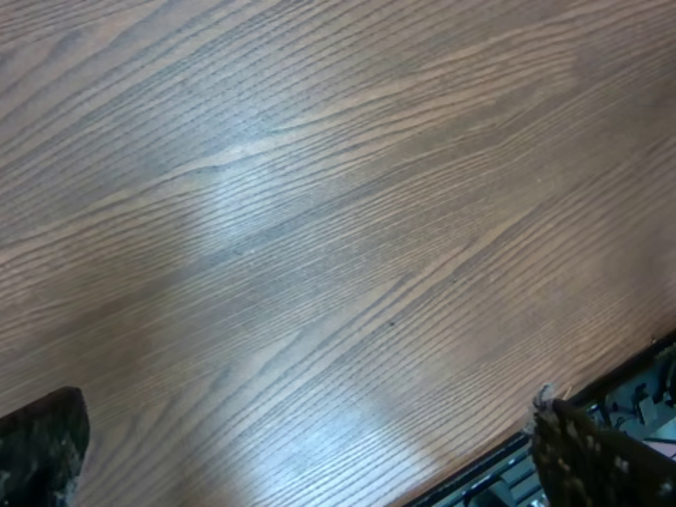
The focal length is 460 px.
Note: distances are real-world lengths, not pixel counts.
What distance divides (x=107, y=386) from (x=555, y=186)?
446 mm

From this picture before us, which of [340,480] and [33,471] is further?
[340,480]

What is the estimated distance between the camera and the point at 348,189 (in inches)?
15.65

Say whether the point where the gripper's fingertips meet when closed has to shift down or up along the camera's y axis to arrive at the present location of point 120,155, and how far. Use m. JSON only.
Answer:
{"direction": "up", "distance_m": 0.108}

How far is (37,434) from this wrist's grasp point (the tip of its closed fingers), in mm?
50

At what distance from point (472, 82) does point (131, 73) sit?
29.3 cm

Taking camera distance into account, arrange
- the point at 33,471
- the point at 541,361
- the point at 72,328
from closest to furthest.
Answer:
the point at 33,471 → the point at 72,328 → the point at 541,361

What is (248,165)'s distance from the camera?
37.0 cm

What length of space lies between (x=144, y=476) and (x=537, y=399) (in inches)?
15.01

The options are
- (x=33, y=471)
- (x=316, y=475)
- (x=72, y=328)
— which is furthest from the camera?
(x=316, y=475)

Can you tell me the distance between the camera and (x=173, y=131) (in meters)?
0.351

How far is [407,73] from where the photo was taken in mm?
405

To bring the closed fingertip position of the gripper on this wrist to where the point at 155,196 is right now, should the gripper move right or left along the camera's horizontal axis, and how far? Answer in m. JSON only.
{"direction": "left", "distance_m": 0.137}

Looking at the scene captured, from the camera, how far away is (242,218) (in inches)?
14.65

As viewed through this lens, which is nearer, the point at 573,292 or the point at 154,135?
the point at 154,135

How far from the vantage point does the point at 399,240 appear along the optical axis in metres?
0.416

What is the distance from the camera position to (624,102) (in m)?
0.479

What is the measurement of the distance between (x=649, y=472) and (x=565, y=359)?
0.465 m

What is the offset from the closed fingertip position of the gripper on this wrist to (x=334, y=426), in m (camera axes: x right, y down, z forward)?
(0.002, 0.121, 0.317)

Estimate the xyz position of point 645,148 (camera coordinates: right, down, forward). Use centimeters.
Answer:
(32.3, -11.0, 49.2)

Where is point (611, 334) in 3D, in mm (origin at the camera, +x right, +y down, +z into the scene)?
(292, 87, 500)

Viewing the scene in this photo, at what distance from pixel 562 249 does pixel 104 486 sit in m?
0.470

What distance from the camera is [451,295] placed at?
43.7 cm

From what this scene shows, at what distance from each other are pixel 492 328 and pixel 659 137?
0.276 meters

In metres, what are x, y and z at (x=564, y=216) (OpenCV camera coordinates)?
(0.226, -0.038, 0.468)

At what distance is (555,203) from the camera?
46.4cm

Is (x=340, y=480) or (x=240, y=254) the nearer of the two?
(x=240, y=254)
